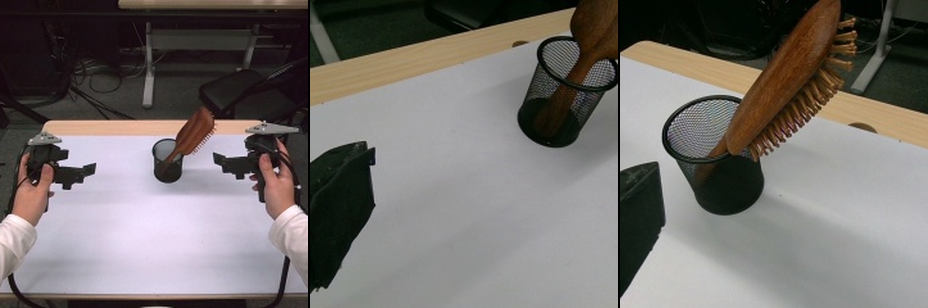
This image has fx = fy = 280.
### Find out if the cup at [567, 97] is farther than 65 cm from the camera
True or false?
False.

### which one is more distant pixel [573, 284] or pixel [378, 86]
pixel [378, 86]

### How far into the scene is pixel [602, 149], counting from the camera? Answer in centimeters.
34.6

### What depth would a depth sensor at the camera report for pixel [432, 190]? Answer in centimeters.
29.2

